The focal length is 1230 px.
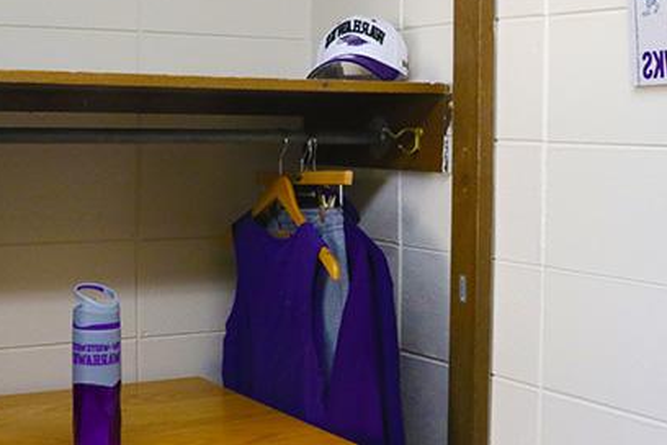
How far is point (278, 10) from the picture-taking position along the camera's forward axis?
2.42 metres

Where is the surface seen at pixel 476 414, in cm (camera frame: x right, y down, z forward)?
(23, 31, 196)

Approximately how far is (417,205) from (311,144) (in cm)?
22

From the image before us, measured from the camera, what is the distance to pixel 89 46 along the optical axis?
223 centimetres

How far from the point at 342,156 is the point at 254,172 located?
0.19 meters

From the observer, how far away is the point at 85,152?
226 centimetres

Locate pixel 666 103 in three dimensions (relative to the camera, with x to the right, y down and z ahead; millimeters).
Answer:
(443, -158, 1637)

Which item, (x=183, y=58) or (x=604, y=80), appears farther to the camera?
(x=183, y=58)

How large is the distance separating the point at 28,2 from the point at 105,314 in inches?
28.7

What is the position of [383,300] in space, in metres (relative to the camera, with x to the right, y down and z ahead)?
(0.08, 0.13, 2.05)

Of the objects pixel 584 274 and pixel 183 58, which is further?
pixel 183 58

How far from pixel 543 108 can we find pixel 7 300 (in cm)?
102

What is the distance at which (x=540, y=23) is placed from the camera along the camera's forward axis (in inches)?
72.4

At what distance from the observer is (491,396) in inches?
76.9

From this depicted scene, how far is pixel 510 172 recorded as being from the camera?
1902 millimetres

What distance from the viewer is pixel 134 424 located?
6.44 feet

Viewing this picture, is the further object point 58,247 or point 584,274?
point 58,247

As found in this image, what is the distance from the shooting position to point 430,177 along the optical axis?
2098mm

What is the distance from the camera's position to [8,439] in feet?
6.14

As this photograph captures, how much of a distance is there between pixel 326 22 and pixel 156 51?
345mm

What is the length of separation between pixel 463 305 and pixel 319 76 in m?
0.47
